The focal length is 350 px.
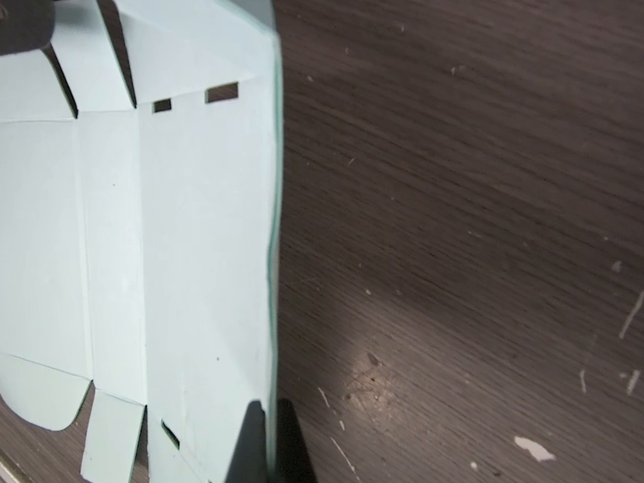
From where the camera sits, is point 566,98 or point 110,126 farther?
point 110,126

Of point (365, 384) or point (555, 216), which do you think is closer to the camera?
point (555, 216)

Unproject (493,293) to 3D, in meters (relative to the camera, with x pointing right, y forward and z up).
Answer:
(0.062, 0.143, -0.017)

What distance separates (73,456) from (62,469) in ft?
0.052

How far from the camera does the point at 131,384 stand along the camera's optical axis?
0.176 m

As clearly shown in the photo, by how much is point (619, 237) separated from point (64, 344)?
0.845ft

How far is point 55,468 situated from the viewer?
21.0 cm

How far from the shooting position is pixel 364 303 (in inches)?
6.03

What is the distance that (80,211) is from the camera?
0.539 feet

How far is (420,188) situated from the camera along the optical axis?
5.58 inches

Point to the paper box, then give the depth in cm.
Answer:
(35, 226), 17.5 cm

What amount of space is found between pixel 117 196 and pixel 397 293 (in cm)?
13.5

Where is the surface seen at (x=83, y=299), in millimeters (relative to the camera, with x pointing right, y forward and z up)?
(-129, 175, -30)

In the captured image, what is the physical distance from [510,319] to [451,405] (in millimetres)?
40

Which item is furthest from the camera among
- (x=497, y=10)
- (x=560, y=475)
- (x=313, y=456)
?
(x=313, y=456)

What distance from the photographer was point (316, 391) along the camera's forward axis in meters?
0.164

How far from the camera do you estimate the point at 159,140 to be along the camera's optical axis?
141 millimetres

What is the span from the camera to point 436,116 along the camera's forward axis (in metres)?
0.136
